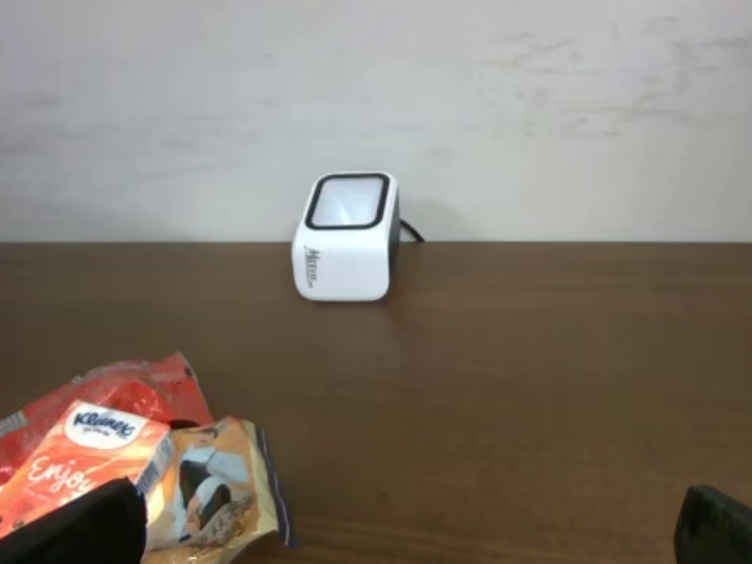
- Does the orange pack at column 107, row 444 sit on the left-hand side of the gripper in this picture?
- yep
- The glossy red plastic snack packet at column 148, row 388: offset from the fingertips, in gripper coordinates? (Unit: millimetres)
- 159 mm left / 114 mm down / 213 mm forward
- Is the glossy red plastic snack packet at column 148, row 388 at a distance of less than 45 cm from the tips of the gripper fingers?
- yep
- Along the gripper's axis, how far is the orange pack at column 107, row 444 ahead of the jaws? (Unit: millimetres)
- around 137 mm
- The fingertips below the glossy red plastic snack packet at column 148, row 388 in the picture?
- yep
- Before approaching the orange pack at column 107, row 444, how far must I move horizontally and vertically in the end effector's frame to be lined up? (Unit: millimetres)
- 142 mm left / 96 mm down
